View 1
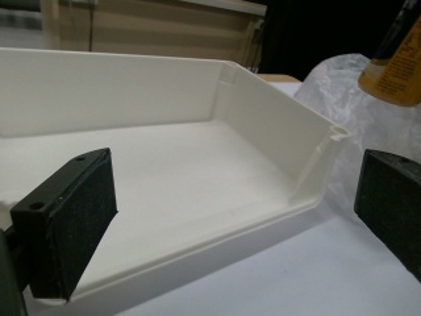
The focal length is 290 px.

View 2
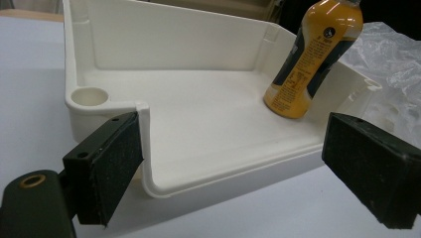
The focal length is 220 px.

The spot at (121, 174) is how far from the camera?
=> approx. 74mm
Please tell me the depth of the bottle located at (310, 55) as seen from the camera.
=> approx. 242mm
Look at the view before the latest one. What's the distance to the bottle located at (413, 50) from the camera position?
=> approx. 246mm
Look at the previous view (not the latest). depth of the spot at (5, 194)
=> approx. 115mm
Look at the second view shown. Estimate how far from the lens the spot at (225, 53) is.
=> approx. 332mm
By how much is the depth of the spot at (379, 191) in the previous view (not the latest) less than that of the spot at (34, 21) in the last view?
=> 231mm
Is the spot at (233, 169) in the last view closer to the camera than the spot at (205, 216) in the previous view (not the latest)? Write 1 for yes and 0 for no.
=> 1
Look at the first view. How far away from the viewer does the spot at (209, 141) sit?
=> approx. 350mm
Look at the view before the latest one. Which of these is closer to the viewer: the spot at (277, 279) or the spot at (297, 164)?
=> the spot at (277, 279)
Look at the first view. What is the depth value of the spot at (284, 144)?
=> approx. 316mm
